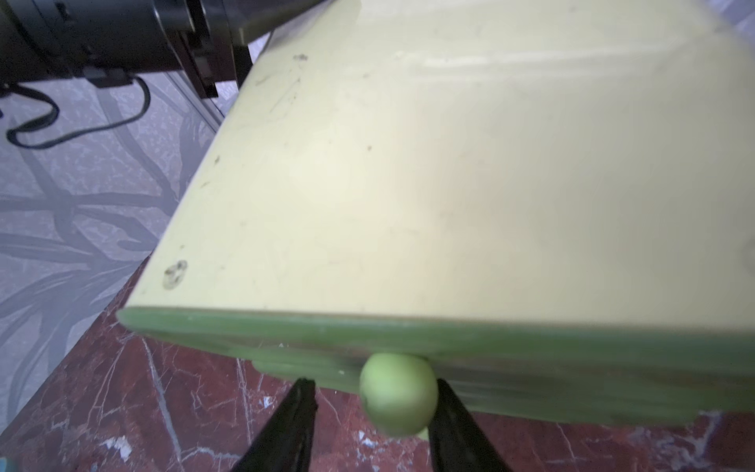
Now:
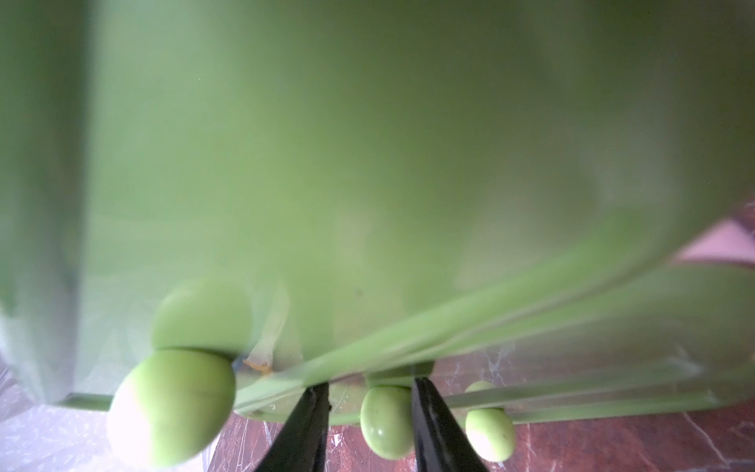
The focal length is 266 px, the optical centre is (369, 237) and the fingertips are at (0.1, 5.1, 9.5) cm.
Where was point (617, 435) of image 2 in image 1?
[522, 434]
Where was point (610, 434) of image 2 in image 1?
[517, 432]
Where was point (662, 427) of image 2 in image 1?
[548, 433]
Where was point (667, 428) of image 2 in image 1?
[551, 433]
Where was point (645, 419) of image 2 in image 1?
[537, 424]
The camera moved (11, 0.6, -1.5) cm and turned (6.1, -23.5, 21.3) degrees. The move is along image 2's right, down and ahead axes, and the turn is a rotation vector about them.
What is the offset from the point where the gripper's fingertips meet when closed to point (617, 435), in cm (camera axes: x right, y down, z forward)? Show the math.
Match in image 1: (522, 434)
Lens distortion: small
Corrected for the turn = (522, 434) rotated by (-6.1, 23.5, -21.3) degrees = (902, 469)
Parallax in x = 902 - 617 = 285 px
Pixels from centre = 902 - 369 = 533 px
Depth = (focal length × move right - pixels from centre × move ahead) / parallax = (266 × 11 - 533 × (-1.5)) / 285 = (2926 - (-799.5)) / 285 = 3725.5 / 285 = 13.1 cm
Right of the camera ≈ 12.3 cm
Down from the camera ≈ 9.1 cm
From the fingertips = (right, down, depth) - fingertips = (12.3, 9.1, 13.1) - (0.1, 5.1, 9.5) = (12.2, 4.0, 3.6) cm
Between the fingers? no
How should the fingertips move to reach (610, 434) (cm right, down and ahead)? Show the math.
Match in image 1: (517, 432)
Lens distortion: small
Corrected for the turn = (517, 432) rotated by (-6.1, 23.5, -21.3) degrees = (886, 466)
Parallax in x = 886 - 610 = 276 px
Pixels from centre = 886 - 369 = 517 px
Depth = (focal length × move right - pixels from centre × move ahead) / parallax = (266 × 11 - 517 × (-1.5)) / 276 = (2926 - (-775.5)) / 276 = 3701.5 / 276 = 13.4 cm
Right of the camera ≈ 12.2 cm
Down from the camera ≈ 9.3 cm
From the fingertips = (right, down, depth) - fingertips = (12.2, 9.3, 13.4) - (0.1, 5.1, 9.5) = (12.1, 4.2, 3.9) cm
Between the fingers? no
